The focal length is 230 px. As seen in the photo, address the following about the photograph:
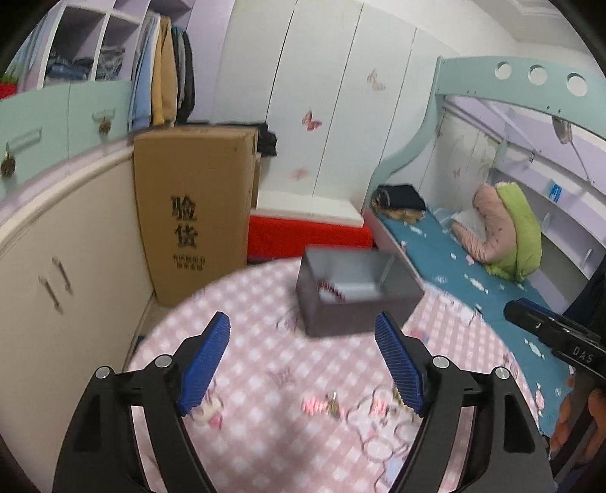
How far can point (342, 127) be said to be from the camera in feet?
4.372

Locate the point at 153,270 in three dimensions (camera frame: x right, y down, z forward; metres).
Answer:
(-0.700, 0.077, 0.930)

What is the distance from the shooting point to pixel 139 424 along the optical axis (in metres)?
0.132

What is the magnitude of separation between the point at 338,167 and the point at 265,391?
150.2 centimetres

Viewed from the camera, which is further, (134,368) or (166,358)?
(134,368)

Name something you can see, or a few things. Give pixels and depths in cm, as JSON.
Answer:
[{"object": "tall cardboard box", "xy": [197, 212], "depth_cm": 79.7}]

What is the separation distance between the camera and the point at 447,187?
1609mm

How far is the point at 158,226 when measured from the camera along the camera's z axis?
0.808 m

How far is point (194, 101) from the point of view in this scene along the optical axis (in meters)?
1.043

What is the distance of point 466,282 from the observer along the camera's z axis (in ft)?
3.233

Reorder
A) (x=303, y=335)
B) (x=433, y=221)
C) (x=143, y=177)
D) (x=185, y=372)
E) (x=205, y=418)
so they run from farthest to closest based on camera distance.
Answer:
(x=433, y=221), (x=143, y=177), (x=303, y=335), (x=205, y=418), (x=185, y=372)

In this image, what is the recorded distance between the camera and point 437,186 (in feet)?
5.265

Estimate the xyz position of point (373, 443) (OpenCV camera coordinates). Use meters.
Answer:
(0.068, 0.184, 0.166)

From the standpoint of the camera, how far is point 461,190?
64.18 inches

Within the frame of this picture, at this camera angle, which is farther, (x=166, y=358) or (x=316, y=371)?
(x=316, y=371)

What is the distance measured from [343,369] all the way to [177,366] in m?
0.213

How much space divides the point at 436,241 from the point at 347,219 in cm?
57.7

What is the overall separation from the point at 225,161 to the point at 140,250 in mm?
561
